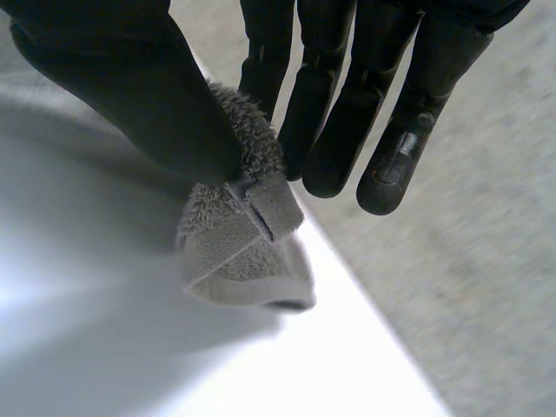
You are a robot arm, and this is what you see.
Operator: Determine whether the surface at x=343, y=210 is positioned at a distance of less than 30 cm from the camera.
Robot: no
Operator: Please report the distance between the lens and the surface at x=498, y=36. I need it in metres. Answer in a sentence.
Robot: The range from the camera to the surface at x=498, y=36 is 0.517 m.
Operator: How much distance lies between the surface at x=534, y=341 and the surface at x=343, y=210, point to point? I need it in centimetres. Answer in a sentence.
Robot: Between the surface at x=534, y=341 and the surface at x=343, y=210, the distance is 35.1 cm.
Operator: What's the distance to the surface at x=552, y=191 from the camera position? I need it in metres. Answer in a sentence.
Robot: The camera sees the surface at x=552, y=191 at a depth of 0.494 m.
